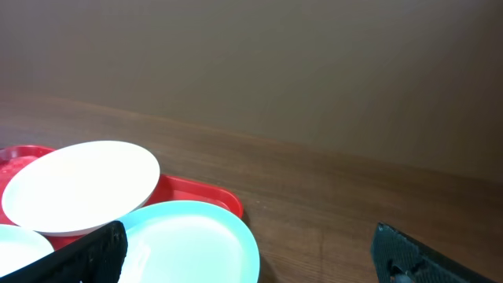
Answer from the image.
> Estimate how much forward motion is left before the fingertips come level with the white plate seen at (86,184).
238 millimetres.
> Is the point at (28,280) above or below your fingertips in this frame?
Below.
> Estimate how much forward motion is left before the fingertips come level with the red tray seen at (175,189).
254 millimetres.
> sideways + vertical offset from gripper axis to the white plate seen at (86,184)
Left: 240 millimetres and down: 142 millimetres.
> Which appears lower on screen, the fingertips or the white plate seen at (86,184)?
The fingertips.
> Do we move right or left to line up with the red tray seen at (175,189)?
Left.
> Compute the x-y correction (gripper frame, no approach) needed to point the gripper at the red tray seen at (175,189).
Left: 115 millimetres and down: 160 millimetres.
